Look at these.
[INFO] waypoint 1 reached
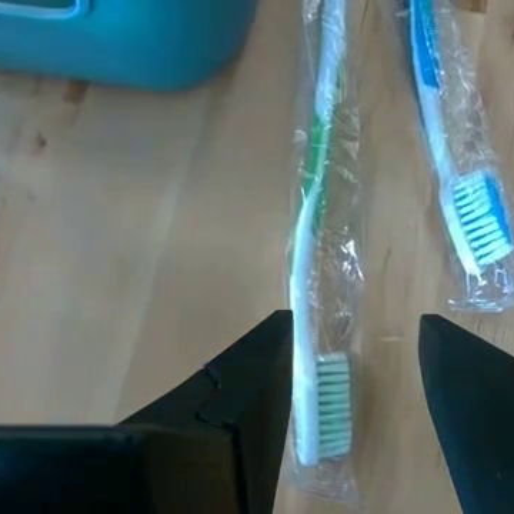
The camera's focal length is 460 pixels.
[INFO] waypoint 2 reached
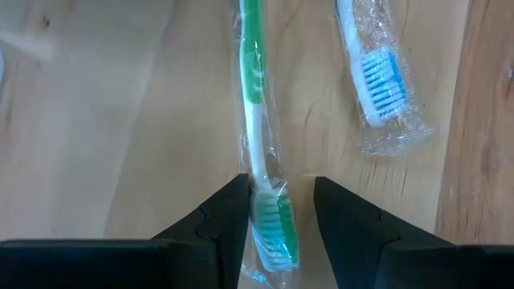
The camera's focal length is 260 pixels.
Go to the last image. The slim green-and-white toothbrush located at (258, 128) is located 3.0 cm from the end effector's fingertips.
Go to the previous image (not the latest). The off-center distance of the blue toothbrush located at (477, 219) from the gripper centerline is 3.9 cm to the right.
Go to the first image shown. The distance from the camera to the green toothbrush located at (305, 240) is 14.6 cm.
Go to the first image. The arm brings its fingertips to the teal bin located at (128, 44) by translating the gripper 6.2 cm to the left, 6.8 cm up and 4.2 cm forward.
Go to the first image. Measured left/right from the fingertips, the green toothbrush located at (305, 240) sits 1.4 cm to the left.
